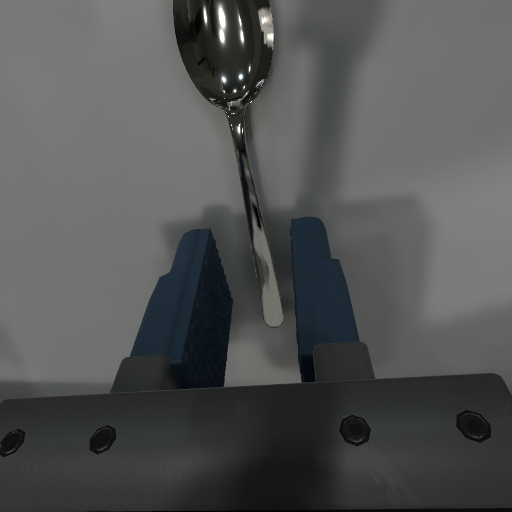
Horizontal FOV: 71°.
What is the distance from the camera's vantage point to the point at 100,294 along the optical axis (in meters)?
0.17

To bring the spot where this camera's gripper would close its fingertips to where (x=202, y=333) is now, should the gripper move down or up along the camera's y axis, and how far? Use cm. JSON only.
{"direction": "down", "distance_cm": 1.8}

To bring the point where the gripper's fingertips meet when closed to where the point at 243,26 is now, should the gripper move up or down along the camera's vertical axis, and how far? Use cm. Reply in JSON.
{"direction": "up", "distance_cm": 7.2}

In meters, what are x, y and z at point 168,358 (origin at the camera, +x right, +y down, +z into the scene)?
(-0.020, 0.023, 0.082)

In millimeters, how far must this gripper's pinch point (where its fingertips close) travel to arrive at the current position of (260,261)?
13

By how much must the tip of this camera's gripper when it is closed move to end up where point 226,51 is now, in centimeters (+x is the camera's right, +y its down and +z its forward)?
(-1.0, -6.7, -1.9)

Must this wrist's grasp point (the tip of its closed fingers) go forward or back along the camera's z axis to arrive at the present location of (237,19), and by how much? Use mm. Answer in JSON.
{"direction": "back", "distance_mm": 23}

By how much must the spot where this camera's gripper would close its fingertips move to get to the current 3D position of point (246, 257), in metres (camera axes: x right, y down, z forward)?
(-0.005, -0.002, 0.019)

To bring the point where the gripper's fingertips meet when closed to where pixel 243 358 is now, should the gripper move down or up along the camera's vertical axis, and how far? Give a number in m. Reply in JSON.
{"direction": "down", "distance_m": 0.047}

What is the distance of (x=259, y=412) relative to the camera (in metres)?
0.06

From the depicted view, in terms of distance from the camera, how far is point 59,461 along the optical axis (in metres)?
0.06

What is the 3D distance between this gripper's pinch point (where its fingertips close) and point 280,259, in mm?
20

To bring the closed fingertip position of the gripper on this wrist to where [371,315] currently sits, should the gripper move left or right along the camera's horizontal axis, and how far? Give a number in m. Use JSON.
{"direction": "right", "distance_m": 0.050}

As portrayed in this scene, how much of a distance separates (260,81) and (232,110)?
0.01m

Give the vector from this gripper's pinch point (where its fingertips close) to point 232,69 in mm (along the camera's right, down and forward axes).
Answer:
(-8, -62, -18)

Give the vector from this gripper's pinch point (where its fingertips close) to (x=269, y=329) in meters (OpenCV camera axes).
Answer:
(0.005, 0.031, 0.036)

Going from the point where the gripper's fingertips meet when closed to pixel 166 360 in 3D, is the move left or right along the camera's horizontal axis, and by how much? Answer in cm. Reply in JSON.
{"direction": "left", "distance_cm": 2.1}

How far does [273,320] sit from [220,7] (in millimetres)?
117

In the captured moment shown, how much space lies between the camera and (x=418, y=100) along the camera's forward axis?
0.12 m
